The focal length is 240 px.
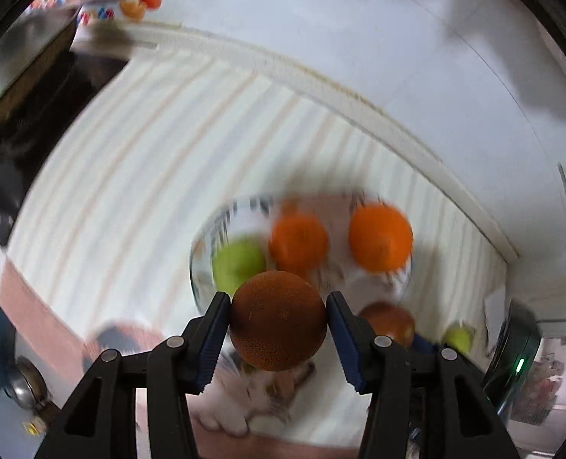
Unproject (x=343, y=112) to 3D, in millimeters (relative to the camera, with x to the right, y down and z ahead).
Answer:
(98, -190, 336)

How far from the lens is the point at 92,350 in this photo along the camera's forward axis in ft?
0.627

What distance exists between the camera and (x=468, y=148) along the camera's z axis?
10.63 inches

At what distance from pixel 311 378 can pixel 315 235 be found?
18.3 centimetres

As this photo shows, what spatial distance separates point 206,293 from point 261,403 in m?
0.158

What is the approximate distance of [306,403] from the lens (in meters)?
0.242

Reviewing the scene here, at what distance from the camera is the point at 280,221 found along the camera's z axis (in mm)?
237

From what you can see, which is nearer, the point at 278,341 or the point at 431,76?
the point at 278,341

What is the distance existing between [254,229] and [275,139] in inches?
5.29

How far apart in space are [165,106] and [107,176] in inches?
5.14

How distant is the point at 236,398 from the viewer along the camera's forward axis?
22.5 centimetres

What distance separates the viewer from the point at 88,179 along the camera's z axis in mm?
231

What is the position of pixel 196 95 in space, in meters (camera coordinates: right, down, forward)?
(-0.128, -0.203, 0.292)

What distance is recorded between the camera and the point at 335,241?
287 mm

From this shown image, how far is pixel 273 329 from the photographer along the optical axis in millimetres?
99

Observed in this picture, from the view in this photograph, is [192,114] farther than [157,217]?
Yes

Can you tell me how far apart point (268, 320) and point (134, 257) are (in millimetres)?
213

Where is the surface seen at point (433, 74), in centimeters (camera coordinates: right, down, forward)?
(19.5, -20.2, 20.5)

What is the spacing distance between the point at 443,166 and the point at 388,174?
0.116 metres

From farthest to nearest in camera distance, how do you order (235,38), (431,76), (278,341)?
1. (235,38)
2. (431,76)
3. (278,341)

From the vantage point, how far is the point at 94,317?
20.2 centimetres

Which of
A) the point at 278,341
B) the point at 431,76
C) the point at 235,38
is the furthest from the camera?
the point at 235,38

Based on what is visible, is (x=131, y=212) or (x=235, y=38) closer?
(x=131, y=212)
